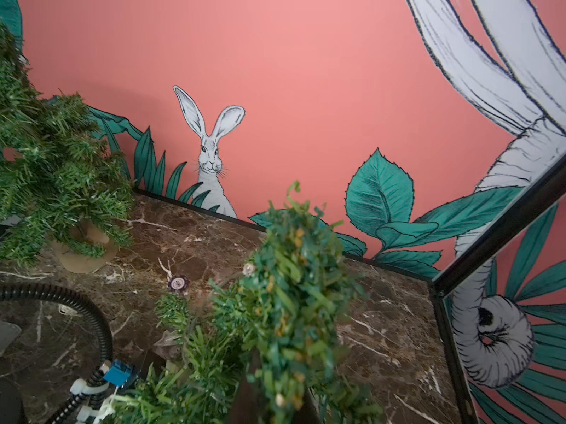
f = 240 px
Given the spot at (12,151) and the spot at (87,228), return the one farther from the camera.
A. the spot at (12,151)
B. the spot at (87,228)
B. the spot at (87,228)
How far does the poker chip at (178,283) lie from the point of view of this shot?
A. 246 mm
B. 704 mm
C. 496 mm
D. 350 mm
C. 496 mm
The spot at (14,130) — depth?
A. 281 mm
B. 602 mm
A. 281 mm
What is the direct line distance between the spot at (357,370) and the poker chip at (178,283)?
A. 1061 mm
B. 391 mm
C. 238 mm
D. 644 mm
B. 391 mm
For the log: distance between the spot at (443,232) and the spot at (12,151)?
A. 2391 mm
B. 830 mm
C. 1408 mm
D. 489 mm
B. 830 mm
